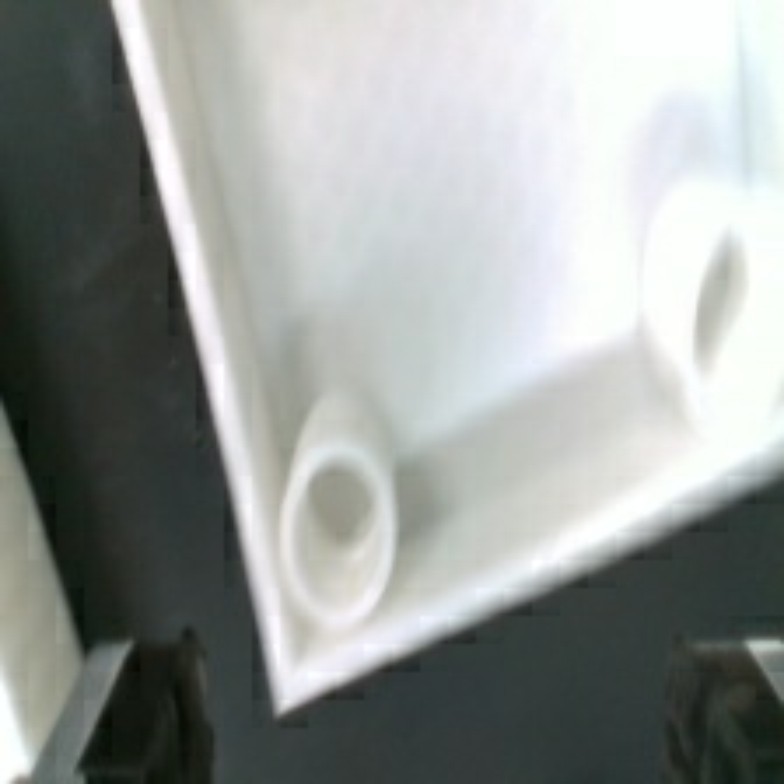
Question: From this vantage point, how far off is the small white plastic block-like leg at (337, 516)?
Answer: ~17.9 cm

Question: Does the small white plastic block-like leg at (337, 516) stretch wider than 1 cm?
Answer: yes

